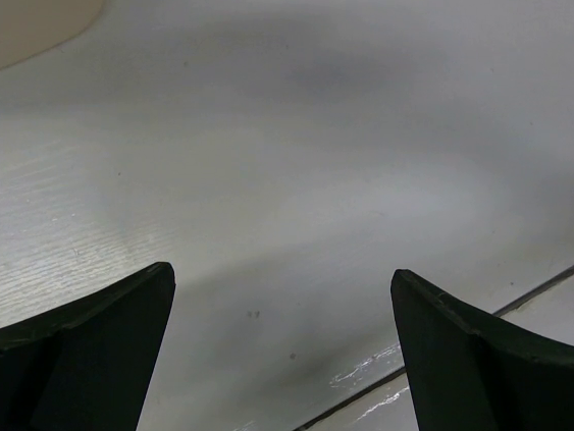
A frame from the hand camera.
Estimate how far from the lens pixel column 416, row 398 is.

around 114 mm

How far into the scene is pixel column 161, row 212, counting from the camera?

around 261 mm

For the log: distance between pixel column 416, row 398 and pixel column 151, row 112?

around 235 mm

